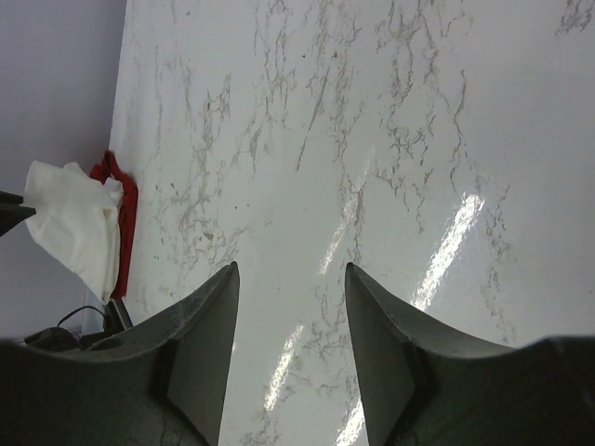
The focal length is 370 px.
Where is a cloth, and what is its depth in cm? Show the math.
Position in the image: (72, 225)
Endpoints: (29, 229), (119, 234)
Span in the image = sqrt((119 - 29)^2 + (234 - 229)^2) = 90 px
Actual span: about 15.5 cm
Depth = focal length * actual span / span in the image = 370 * 15.5 / 90 = 63.7 cm
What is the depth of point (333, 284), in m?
0.288
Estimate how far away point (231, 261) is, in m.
0.403
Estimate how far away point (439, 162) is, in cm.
22.0
